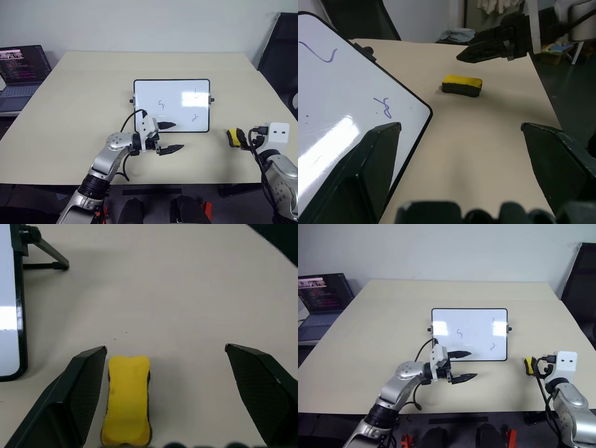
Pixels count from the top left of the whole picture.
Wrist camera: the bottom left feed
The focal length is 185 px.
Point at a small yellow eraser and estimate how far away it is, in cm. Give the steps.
Position in the image: (125, 397)
Edge pixels: (107, 401), (148, 401)
Span in the image = 148 - 107 = 41 px
Actual span ≈ 3.1 cm
Depth = focal length · actual span / span in the image = 185 · 3.1 / 41 = 14.0 cm
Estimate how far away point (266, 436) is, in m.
0.07
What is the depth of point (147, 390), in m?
0.15
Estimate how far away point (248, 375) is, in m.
0.08
